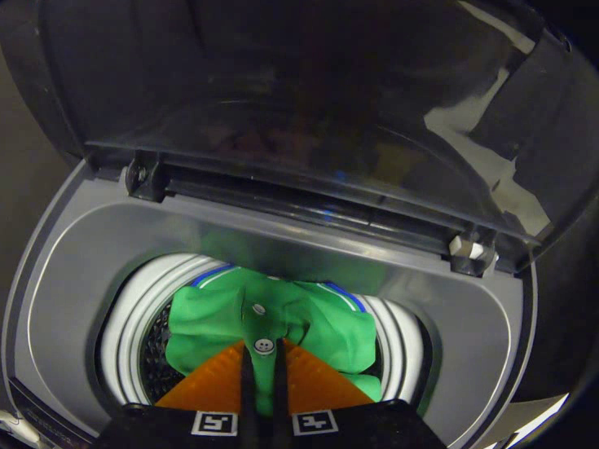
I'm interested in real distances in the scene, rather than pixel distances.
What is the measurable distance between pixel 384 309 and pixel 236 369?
135 millimetres

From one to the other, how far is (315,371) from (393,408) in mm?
48

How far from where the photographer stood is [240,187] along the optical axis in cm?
18.2

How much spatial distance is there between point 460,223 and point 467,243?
16 mm

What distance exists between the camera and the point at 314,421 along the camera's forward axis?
61mm

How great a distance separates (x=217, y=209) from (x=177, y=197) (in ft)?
0.112

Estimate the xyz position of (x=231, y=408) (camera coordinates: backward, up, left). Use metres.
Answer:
(-0.072, -0.076, 0.022)

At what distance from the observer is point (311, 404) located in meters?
0.077

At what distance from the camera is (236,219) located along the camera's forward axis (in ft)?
0.557

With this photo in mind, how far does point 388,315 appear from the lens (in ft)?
0.645

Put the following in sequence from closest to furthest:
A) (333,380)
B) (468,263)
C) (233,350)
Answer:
(333,380)
(233,350)
(468,263)

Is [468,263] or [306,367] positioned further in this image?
[468,263]

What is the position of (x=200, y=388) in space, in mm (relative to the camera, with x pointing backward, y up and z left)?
(-84, -77, 38)

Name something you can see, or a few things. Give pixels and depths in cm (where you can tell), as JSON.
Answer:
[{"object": "green buttoned garment", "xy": [218, 320]}, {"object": "control strip", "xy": [40, 417]}, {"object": "top-loading washing machine", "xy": [72, 270]}, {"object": "small white button", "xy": [264, 345], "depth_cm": 12.9}, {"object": "hinge", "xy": [143, 176], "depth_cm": 17.4}, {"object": "dark transparent lid", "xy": [292, 67]}]

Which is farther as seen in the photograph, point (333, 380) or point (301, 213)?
point (301, 213)

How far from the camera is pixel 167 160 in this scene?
0.544 feet

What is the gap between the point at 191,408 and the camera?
0.068 meters

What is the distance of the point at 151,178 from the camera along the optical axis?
171 millimetres
